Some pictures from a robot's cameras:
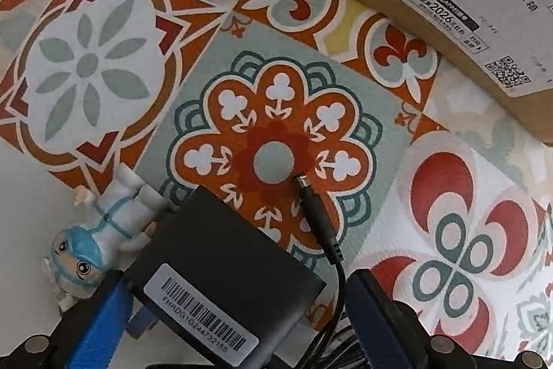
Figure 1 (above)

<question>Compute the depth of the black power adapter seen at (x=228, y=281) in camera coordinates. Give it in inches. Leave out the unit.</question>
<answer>3.9</answer>
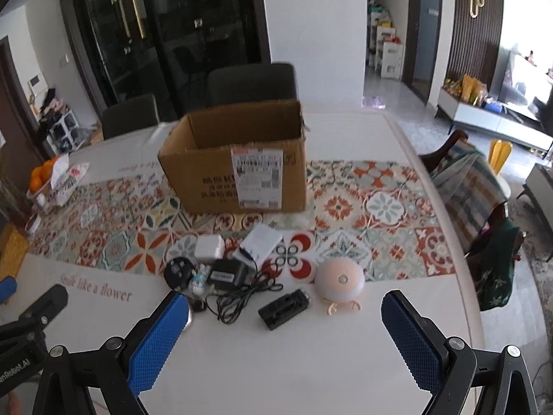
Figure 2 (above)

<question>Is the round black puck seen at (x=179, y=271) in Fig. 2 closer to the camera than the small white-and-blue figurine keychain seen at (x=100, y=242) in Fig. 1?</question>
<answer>no</answer>
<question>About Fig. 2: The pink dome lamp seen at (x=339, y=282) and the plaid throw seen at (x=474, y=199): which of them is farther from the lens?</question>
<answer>plaid throw</answer>
